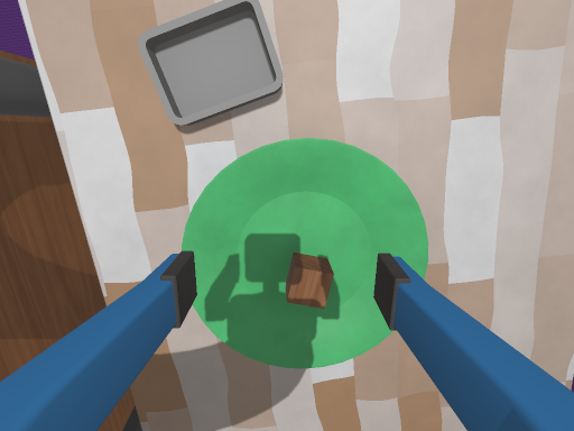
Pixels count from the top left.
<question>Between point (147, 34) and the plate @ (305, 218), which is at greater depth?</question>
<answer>It would be the plate @ (305, 218).</answer>
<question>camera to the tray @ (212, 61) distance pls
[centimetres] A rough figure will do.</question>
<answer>Roughly 28 cm from the viewpoint.</answer>
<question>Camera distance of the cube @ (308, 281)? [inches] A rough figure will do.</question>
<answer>12 in from the camera.</answer>
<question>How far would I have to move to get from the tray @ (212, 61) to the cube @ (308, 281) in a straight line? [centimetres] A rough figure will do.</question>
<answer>Close to 21 cm.</answer>
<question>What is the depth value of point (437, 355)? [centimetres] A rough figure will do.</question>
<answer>8 cm or so.</answer>
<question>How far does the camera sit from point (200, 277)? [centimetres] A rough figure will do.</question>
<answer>Looks like 31 cm.</answer>
